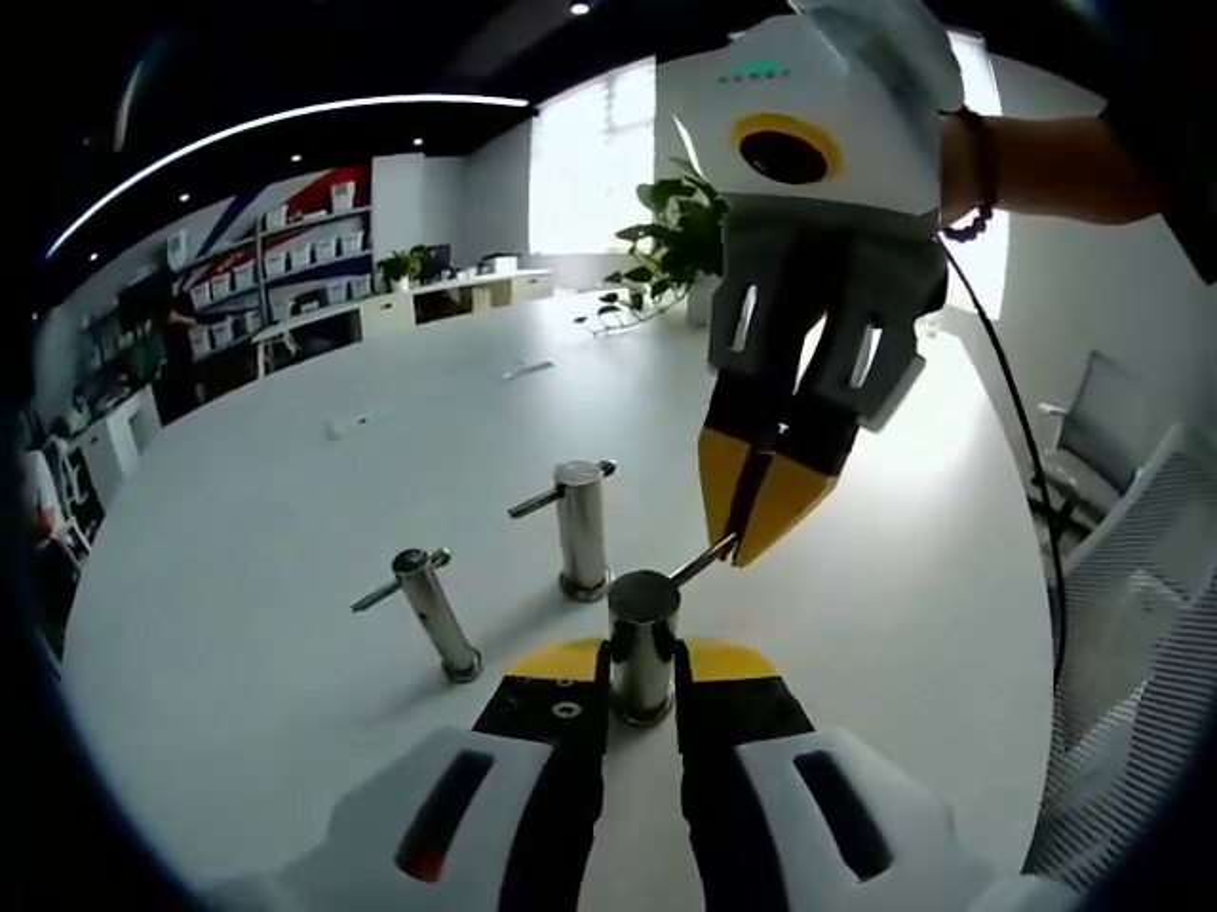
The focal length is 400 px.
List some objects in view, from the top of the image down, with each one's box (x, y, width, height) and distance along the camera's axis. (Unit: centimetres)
green potted plant: [605, 160, 121, 165], 69.0 cm
white storage box: [331, 180, 25, 33], 318.7 cm
green potted plant: [378, 247, 44, 44], 263.1 cm

